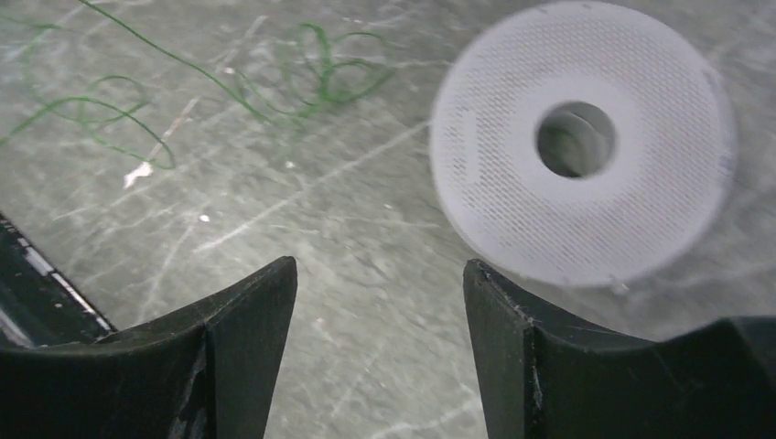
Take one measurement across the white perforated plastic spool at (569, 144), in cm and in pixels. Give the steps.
Actual size ≈ 20.1 cm
Edges: (430, 144), (735, 144)
Size in pixels = 735 − 430 = 305 px
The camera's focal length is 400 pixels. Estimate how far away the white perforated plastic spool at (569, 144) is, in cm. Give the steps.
Depth = focal length × actual size ÷ size in pixels = 400 × 20.1 ÷ 305 = 26.4 cm
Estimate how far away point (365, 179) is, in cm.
35.3
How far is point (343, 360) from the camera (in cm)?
34.3
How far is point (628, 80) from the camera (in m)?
0.27
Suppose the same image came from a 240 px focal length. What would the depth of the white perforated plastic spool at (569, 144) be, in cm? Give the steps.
Depth = focal length × actual size ÷ size in pixels = 240 × 20.1 ÷ 305 = 15.8 cm
